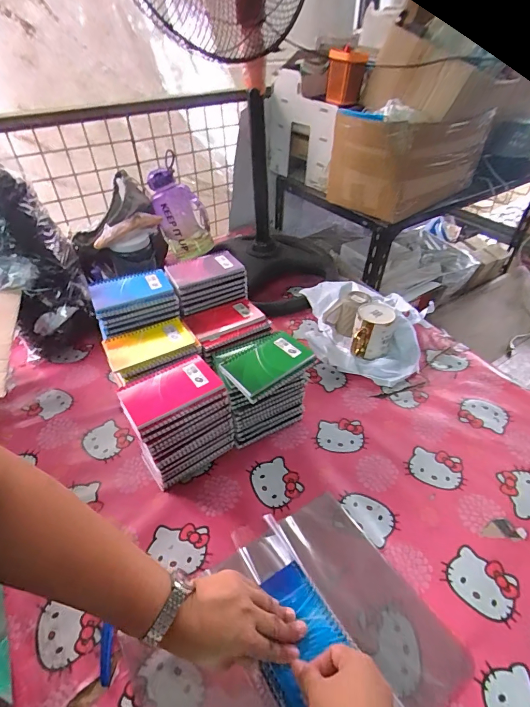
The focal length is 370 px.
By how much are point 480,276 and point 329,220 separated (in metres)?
0.572

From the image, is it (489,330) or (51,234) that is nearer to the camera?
(51,234)

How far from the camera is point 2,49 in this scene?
106.1 centimetres

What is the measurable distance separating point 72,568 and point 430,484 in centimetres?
50.6

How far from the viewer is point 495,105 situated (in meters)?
0.893

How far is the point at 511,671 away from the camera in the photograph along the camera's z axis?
420mm

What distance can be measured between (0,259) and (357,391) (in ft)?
2.410

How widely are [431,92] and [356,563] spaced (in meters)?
0.970

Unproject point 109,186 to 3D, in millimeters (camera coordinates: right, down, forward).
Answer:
(-401, -432, 968)

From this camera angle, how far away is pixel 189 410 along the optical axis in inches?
20.40

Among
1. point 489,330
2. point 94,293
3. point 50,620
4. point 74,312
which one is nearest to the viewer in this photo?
point 50,620

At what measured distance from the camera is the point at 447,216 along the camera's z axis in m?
1.566

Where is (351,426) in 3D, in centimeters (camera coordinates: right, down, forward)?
(15.5, 13.1, 67.3)

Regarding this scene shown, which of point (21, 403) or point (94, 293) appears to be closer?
point (94, 293)

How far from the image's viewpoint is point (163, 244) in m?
1.083

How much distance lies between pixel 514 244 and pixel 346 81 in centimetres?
87.9

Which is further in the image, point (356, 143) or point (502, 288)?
point (502, 288)

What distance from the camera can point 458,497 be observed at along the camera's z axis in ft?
1.878

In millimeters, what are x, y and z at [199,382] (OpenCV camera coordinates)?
(-96, 42, 547)

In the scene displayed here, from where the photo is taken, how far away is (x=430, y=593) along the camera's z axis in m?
0.477

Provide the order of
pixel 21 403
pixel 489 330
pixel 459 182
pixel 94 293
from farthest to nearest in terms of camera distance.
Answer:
pixel 489 330 > pixel 459 182 > pixel 21 403 > pixel 94 293

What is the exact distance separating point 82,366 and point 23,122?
22.13 inches

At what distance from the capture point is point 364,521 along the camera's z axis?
0.547 meters
